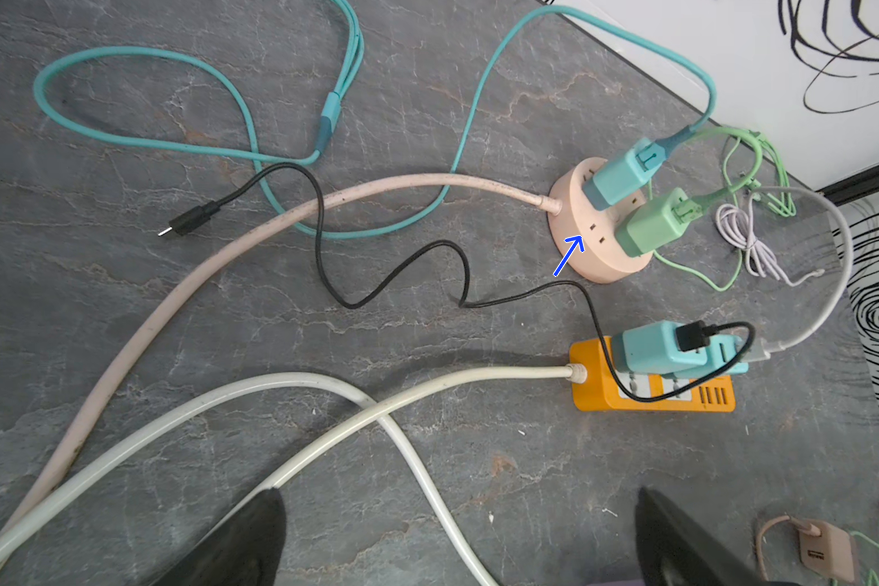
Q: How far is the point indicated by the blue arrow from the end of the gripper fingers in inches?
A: 9.6
